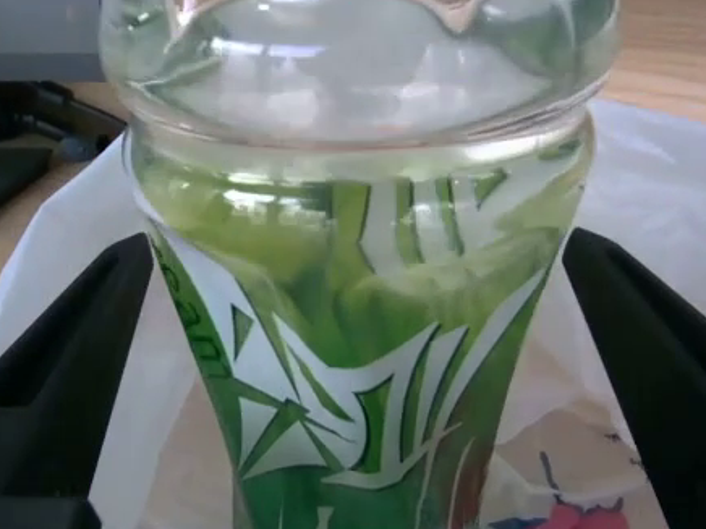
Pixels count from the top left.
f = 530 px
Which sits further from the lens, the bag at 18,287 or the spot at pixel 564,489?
The spot at pixel 564,489.
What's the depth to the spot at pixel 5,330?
11.5cm.
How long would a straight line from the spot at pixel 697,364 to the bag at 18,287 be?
13.9cm.
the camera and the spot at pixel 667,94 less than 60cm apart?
Yep.
